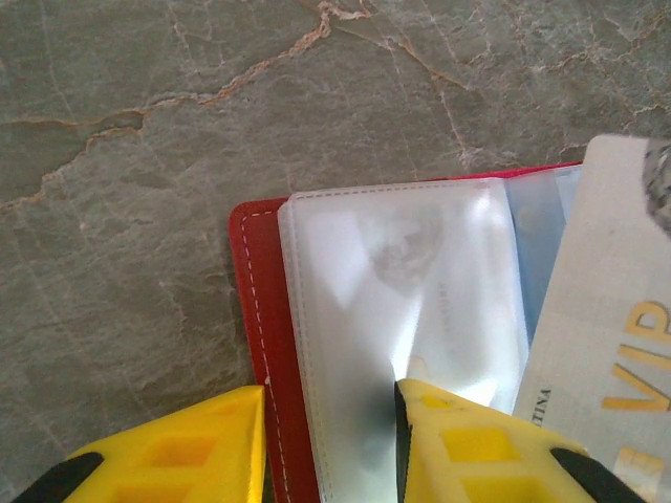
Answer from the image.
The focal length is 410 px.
Q: Guess how far the point at (293,103) is from the lens. Spell it out.
A: one hundred three millimetres
Q: The point at (118,28) — depth? Spell it out.
A: ninety-three millimetres
Q: In this photo, does the point at (647,78) lie less than 60 millimetres from the point the shot was taken from? True or false?
A: false
